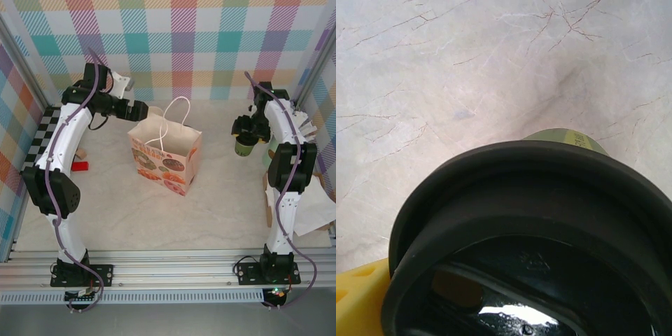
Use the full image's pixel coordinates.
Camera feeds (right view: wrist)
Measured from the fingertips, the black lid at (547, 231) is 46 millimetres away.
